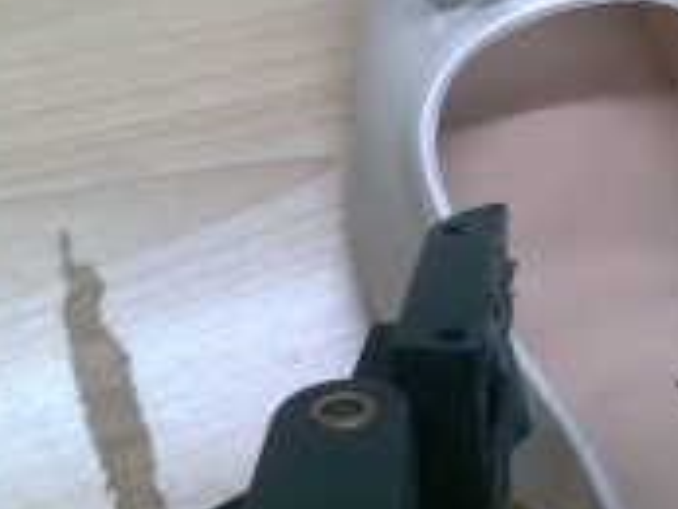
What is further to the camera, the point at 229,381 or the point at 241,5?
the point at 241,5

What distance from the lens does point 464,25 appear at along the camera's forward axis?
0.526 feet

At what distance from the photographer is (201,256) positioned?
0.175 m

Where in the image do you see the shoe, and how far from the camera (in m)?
(562, 127), 0.183 m

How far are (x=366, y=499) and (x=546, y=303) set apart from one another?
11.8cm

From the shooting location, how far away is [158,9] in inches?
7.46

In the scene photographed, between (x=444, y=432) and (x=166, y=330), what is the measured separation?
10.1cm

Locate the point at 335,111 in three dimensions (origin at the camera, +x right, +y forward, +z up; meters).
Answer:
(0.000, 0.185, 0.030)

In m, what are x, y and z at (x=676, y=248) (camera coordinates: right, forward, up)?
(0.074, 0.179, 0.001)

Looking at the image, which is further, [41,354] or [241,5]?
[241,5]

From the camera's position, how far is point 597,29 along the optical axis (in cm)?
18.1

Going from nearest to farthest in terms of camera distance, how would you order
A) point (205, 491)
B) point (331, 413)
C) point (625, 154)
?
point (331, 413) → point (205, 491) → point (625, 154)

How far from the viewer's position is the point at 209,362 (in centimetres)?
16.9

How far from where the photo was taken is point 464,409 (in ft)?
0.252

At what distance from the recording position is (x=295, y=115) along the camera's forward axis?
0.184 meters

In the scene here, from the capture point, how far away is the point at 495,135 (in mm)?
182

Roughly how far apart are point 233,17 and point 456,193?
60mm

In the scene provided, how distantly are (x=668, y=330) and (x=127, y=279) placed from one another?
0.359 feet
